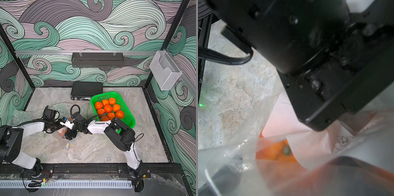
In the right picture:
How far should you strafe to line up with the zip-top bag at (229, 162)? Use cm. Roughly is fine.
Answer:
left 4 centimeters
